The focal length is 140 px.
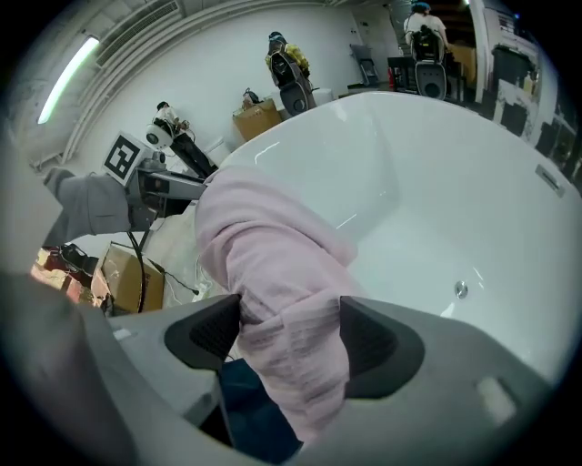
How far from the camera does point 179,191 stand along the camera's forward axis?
188mm

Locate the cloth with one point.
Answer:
(272,265)

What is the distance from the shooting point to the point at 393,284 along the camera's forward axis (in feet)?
1.362

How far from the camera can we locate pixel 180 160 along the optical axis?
6.418 ft

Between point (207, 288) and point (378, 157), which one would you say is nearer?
point (378, 157)

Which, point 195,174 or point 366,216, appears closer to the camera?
point 366,216

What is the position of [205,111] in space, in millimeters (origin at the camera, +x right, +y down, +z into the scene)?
(-1435, -2077, 1758)

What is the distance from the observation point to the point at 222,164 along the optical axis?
384 millimetres

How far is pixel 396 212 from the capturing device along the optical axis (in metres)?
0.544

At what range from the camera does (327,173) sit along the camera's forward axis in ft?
1.653

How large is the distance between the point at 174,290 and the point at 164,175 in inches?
53.69

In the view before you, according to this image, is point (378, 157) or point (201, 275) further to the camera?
point (201, 275)

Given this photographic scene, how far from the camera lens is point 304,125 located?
0.416 m

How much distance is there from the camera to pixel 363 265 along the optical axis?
0.499 metres

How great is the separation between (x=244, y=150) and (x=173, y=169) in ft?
8.624

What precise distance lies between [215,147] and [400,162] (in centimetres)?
226.5

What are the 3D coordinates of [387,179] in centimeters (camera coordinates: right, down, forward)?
(46.9, -23.4, 54.1)

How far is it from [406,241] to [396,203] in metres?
0.194
